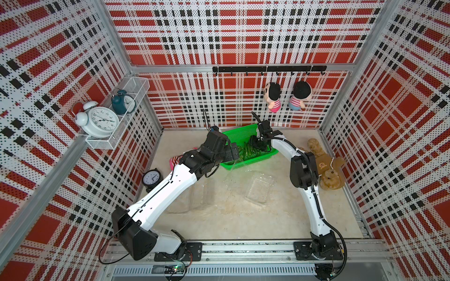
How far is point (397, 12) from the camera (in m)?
0.704
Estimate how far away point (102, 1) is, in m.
0.703
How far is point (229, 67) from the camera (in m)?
0.888
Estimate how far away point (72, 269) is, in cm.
59.9
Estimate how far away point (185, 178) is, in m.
0.474
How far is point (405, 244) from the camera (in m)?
0.681
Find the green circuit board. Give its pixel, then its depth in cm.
(174, 269), 70.4 cm
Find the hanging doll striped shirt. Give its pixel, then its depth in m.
(302, 91), 0.940 m
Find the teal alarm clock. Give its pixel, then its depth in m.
(123, 103), 0.723 m
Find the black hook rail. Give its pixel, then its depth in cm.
(245, 69), 89.8 cm
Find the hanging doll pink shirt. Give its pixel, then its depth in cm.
(272, 90), 96.6 cm
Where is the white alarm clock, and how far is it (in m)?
(95, 121), 0.623 m
